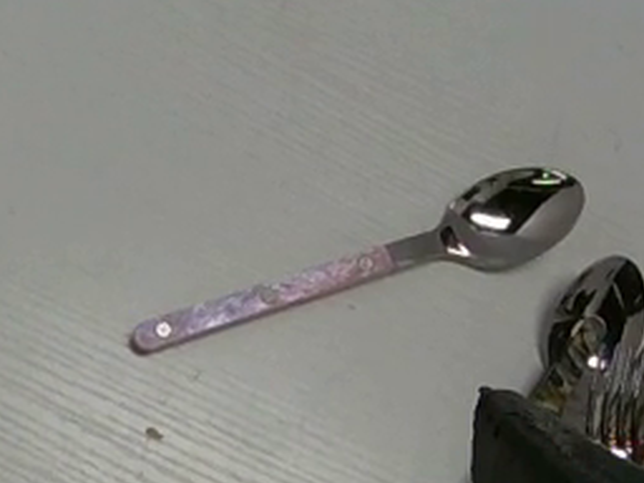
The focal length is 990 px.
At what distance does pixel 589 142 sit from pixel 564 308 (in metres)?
0.098

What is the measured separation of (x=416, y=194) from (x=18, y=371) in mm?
192

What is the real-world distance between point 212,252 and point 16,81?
11.1 cm

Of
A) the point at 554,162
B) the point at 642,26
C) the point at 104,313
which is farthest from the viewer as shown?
the point at 642,26

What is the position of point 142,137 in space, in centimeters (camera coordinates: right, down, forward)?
(-7.7, -4.4, 42.1)

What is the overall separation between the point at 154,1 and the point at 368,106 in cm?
10.8

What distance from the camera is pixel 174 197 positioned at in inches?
16.33

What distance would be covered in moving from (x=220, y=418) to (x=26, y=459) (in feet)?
0.250

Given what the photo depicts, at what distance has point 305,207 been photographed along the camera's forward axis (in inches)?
17.02

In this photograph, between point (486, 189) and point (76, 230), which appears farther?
point (486, 189)

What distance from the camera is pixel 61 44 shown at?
1.396 ft

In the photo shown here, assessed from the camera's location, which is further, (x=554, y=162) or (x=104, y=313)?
(x=554, y=162)

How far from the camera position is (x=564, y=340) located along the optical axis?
43.1cm

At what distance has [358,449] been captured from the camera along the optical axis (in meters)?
0.398

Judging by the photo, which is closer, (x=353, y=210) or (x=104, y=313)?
(x=104, y=313)

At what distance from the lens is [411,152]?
461 millimetres

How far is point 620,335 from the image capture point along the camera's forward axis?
43.6cm

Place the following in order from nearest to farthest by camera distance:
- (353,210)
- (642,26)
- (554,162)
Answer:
1. (353,210)
2. (554,162)
3. (642,26)

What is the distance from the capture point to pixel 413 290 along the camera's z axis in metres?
0.433

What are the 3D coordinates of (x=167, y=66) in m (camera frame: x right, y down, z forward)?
(-0.069, -0.077, 0.438)

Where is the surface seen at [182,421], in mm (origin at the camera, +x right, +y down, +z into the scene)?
(-55, 70, 379)

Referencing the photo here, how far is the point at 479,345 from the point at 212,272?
0.120 meters

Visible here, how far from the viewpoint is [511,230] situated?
0.433m
